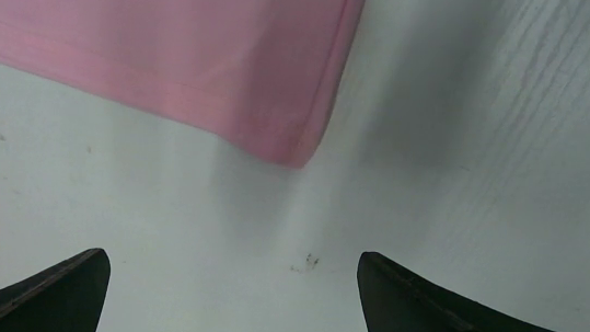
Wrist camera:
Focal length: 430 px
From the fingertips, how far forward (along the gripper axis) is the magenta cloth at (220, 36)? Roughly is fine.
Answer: Approximately 8 cm.
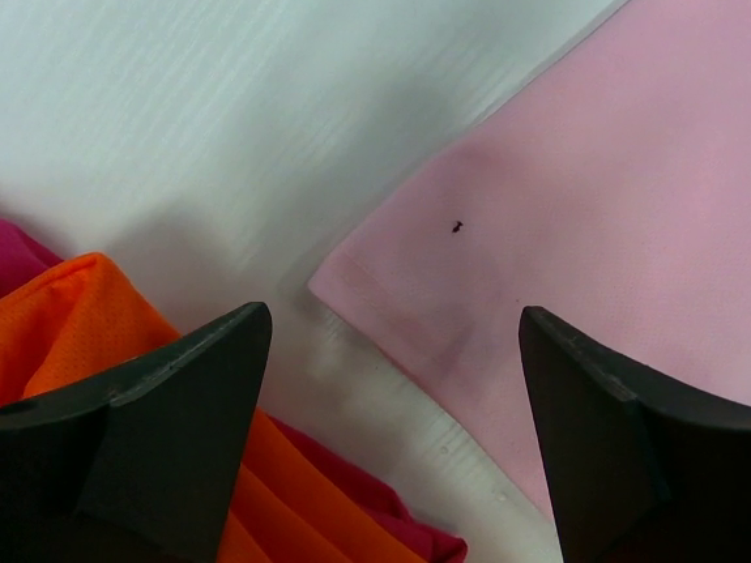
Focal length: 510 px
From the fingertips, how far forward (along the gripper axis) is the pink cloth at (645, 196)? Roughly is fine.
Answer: Approximately 3 cm.
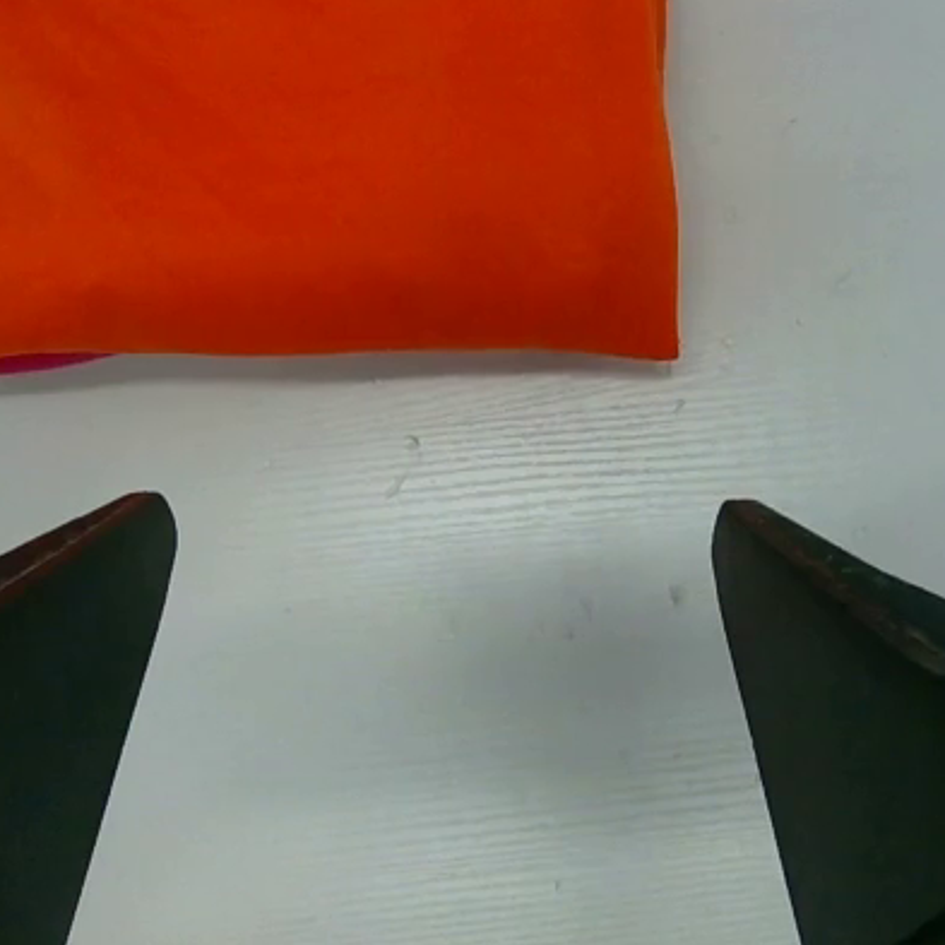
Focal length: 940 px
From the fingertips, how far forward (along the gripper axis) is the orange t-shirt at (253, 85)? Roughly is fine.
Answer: Approximately 17 cm.
